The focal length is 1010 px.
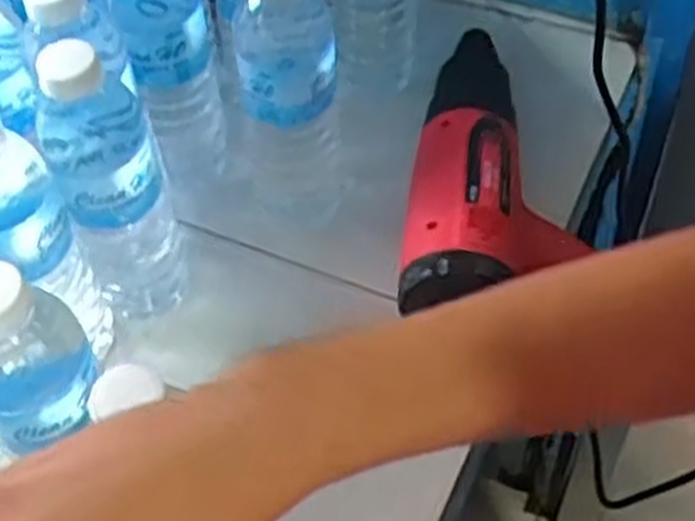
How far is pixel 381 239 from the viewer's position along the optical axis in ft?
2.282

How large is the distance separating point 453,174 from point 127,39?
0.702 feet

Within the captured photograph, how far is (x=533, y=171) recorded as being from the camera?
79.0 cm

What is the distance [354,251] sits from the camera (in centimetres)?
68.4

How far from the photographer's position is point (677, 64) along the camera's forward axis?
2.567ft

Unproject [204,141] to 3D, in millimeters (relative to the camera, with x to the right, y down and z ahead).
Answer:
(-107, -89, 750)

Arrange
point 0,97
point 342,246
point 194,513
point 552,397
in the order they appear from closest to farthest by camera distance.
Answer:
point 194,513 → point 552,397 → point 0,97 → point 342,246

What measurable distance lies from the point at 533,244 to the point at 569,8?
280 mm

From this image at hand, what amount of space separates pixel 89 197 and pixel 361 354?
10.78 inches

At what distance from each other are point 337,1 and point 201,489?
47.9cm

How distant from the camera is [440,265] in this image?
1.893 ft

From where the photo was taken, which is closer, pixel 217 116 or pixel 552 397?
pixel 552 397

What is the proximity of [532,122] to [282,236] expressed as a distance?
22.9 cm

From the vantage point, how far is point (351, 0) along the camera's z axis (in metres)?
0.701

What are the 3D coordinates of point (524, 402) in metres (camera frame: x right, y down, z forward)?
(0.060, 0.048, 0.347)

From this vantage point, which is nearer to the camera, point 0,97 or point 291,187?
point 0,97

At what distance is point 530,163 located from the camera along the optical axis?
79.1 cm

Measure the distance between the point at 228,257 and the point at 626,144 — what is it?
341 millimetres

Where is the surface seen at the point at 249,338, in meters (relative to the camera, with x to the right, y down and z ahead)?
(-0.063, 0.050, 0.653)

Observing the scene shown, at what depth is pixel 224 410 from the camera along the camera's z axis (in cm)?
31.8

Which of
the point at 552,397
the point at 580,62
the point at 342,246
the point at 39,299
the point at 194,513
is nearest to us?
the point at 194,513

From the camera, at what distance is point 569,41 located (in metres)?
0.816

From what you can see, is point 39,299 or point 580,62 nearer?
point 39,299
